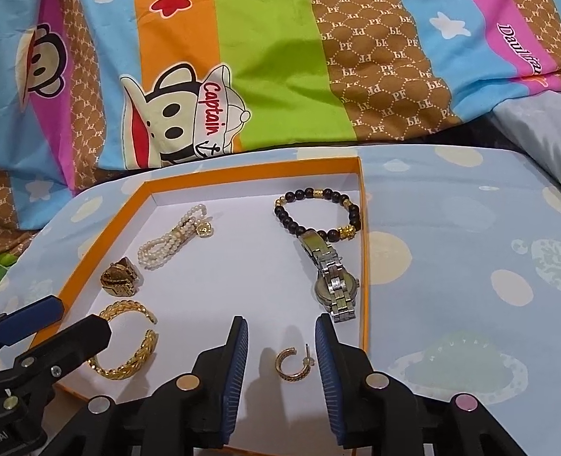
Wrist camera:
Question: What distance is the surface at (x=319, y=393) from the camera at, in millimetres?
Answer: 123

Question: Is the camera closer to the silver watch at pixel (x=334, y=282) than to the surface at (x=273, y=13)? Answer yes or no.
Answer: Yes

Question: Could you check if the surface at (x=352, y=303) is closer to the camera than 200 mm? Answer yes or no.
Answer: Yes

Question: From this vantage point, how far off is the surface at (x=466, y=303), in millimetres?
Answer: 138

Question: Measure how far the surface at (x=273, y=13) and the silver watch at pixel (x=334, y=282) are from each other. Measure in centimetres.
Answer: 40.0

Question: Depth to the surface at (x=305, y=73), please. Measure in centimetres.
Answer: 38.0

